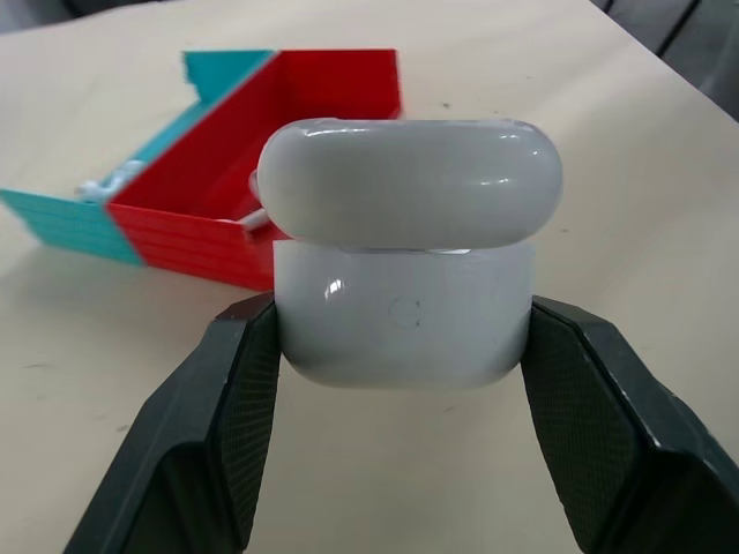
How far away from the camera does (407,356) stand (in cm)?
8.1

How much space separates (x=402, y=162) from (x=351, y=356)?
35 millimetres

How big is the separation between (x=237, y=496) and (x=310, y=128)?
58 millimetres

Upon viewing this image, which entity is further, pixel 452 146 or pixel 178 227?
pixel 178 227

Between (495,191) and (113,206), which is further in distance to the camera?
(113,206)

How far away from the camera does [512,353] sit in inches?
3.32

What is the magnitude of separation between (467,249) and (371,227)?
0.056 ft

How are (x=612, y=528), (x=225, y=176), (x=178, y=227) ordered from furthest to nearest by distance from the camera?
(x=225, y=176) > (x=178, y=227) > (x=612, y=528)

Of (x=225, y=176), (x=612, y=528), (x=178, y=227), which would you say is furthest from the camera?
(x=225, y=176)

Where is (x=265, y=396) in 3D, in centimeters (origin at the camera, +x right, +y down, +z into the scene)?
(-1.8, 2.1, 8.1)

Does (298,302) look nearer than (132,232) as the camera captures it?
Yes

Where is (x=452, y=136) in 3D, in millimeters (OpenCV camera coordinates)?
(14, -23, 74)

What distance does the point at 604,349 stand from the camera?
0.222 feet

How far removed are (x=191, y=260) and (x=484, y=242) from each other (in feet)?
0.491

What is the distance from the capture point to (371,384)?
0.282 ft

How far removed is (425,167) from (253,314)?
3.9 centimetres

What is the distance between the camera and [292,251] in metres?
0.084

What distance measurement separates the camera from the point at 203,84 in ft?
1.070

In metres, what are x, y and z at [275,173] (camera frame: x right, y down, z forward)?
(-0.015, -0.018, 0.075)

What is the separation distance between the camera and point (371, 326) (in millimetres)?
80

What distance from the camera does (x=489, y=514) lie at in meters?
0.105

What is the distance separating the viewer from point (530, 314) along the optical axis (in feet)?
0.287
